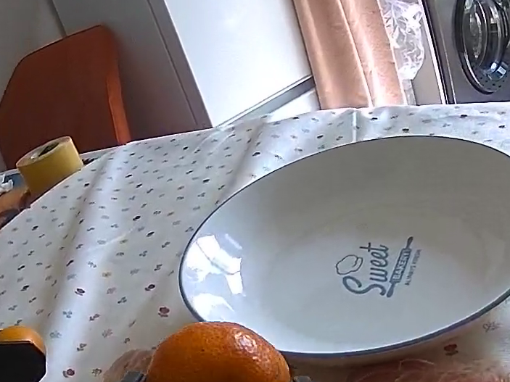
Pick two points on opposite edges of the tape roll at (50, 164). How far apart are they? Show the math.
Actual size ≈ 7.7 cm
Edges: (23, 180), (76, 149)
Size in the image = sqrt((76 - 23)^2 + (180 - 149)^2) = 61 px
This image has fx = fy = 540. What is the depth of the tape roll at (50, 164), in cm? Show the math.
Distance from the camera = focal length * actual size / size in the image = 540 * 7.7 / 61 = 68.2 cm
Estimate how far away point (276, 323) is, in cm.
28.7
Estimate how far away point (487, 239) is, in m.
0.271
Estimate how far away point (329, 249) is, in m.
0.327
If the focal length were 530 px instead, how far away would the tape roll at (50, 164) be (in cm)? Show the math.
Distance from the camera = focal length * actual size / size in the image = 530 * 7.7 / 61 = 66.9 cm
